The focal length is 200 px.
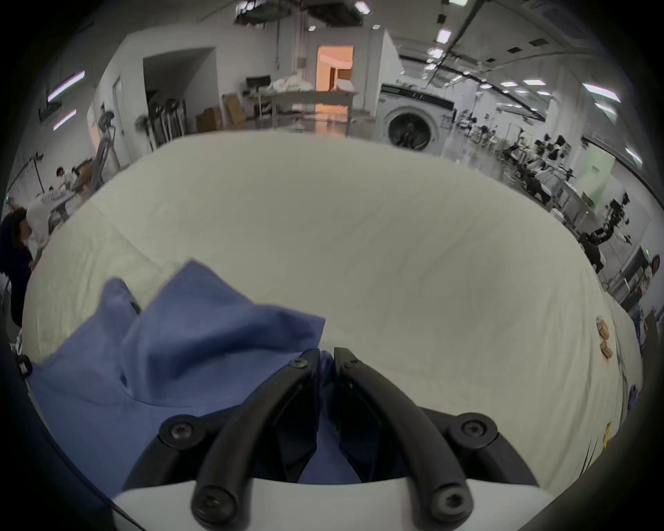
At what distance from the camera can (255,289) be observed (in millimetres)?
159

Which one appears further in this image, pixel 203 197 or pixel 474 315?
pixel 203 197

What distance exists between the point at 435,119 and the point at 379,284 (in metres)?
1.62

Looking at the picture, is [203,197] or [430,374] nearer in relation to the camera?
[430,374]

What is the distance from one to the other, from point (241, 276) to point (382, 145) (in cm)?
56.2

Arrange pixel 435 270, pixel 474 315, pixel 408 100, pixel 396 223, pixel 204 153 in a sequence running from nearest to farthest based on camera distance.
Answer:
pixel 474 315
pixel 435 270
pixel 396 223
pixel 204 153
pixel 408 100

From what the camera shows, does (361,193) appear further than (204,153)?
No

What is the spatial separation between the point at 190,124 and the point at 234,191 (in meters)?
6.59

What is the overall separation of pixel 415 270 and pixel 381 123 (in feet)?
5.25

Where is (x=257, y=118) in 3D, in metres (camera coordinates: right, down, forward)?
(-2.098, -4.124, 4.241)

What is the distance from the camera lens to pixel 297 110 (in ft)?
15.56

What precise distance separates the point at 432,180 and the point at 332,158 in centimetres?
22.7

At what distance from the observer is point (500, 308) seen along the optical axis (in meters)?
0.17

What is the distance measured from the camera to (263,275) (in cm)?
18.5

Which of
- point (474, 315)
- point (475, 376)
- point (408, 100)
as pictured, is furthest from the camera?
point (408, 100)

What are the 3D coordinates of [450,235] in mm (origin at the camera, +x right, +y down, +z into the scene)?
(167, -43, 242)

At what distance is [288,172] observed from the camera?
340 mm

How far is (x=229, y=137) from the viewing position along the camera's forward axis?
580 mm

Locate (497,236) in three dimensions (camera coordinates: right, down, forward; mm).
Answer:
(282, -50, 256)

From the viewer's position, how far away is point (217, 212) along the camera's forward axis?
25.2 centimetres

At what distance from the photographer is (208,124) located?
138.56 inches

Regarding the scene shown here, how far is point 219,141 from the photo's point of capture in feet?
1.82

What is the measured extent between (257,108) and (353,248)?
20.244ft
